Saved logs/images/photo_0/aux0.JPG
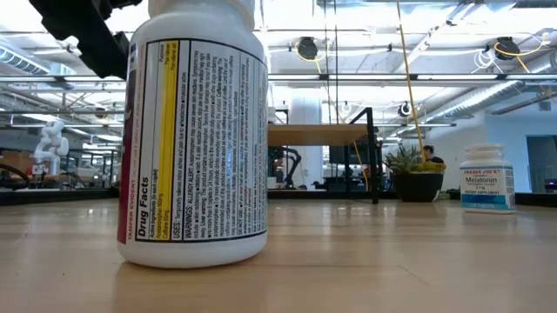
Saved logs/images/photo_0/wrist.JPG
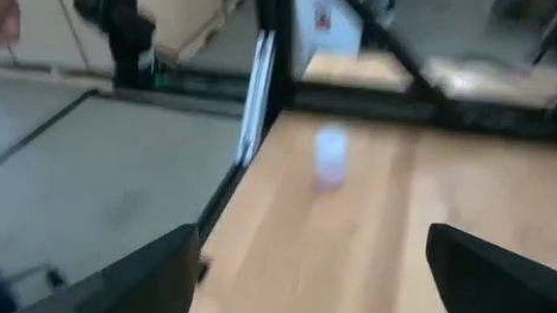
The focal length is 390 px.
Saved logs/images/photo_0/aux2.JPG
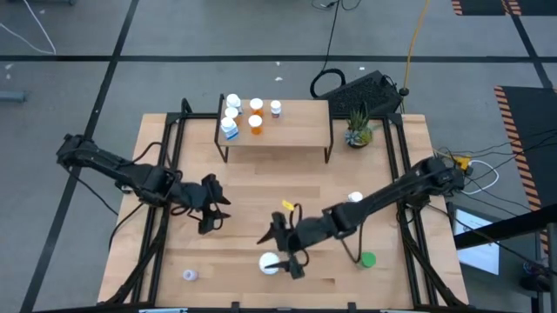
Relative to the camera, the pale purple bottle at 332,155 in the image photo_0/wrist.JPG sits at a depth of 39.6 cm.
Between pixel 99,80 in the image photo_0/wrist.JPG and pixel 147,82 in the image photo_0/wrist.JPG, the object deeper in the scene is pixel 99,80 in the image photo_0/wrist.JPG.
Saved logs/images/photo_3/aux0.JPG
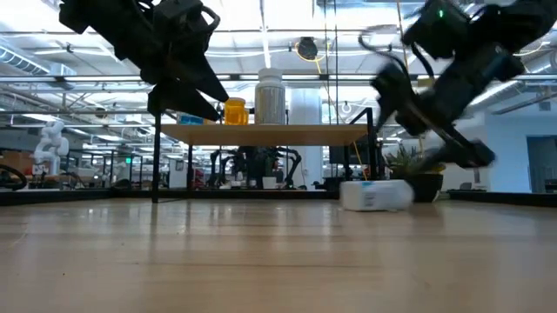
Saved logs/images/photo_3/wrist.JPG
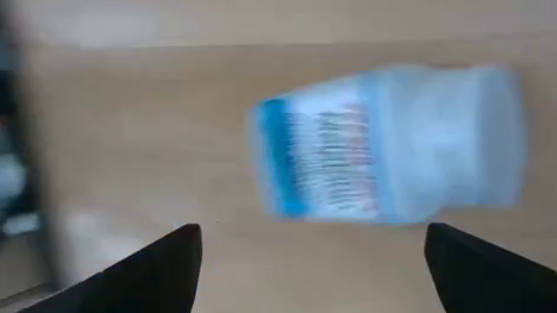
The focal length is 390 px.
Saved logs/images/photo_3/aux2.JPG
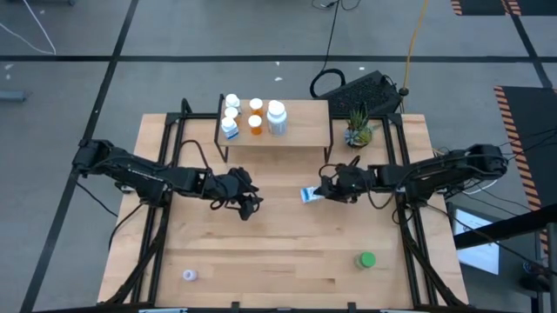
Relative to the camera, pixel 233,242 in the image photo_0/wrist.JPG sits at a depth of 37.2 cm.
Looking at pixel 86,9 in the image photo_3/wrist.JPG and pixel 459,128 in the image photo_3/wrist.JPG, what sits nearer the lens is pixel 459,128 in the image photo_3/wrist.JPG.
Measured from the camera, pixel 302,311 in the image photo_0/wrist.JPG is 31.3 cm away.
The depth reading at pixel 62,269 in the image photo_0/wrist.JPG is 131.8 cm.
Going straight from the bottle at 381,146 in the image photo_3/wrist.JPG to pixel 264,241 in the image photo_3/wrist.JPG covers 12.1 cm.
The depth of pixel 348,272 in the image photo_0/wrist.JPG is 33.9 cm.
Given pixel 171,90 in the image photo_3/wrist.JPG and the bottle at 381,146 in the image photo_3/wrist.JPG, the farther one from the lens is pixel 171,90 in the image photo_3/wrist.JPG.
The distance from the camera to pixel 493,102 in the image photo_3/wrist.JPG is 11.1 cm.
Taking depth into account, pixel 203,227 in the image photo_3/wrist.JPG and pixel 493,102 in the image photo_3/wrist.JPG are 20.1 cm apart.
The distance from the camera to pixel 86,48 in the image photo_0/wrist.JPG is 218.5 cm.
